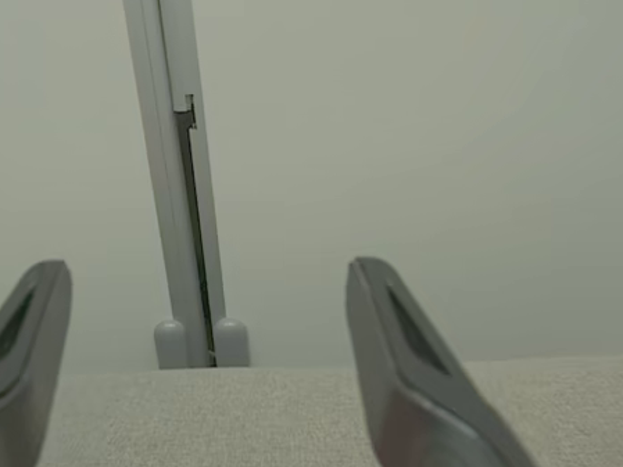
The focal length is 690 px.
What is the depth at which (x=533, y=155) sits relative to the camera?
731mm

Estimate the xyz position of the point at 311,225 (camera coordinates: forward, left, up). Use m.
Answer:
(0.758, 0.001, 0.009)

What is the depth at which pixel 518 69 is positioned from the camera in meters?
0.696

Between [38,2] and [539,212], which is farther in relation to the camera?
[539,212]

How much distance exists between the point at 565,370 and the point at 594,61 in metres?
0.366

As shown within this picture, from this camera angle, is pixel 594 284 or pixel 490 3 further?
pixel 594 284

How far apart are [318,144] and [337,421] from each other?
37.4 centimetres

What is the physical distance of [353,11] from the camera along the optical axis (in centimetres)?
67.1

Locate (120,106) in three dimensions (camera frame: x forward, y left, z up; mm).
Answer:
(702, 202, 135)

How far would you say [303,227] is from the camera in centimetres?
75.9

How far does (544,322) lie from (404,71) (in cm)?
31.8

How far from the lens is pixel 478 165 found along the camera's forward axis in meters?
0.733

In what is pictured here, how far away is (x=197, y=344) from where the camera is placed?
815 millimetres

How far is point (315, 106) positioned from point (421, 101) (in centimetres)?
10.5

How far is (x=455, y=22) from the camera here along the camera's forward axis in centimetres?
67.8

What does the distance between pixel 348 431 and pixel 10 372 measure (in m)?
0.330

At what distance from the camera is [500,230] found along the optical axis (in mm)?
762

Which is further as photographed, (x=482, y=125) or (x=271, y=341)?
(x=271, y=341)

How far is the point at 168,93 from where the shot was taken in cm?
70.4

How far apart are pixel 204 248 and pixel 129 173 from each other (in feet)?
0.392

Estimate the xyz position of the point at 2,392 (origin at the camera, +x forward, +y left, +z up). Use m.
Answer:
(0.082, 0.038, -0.020)
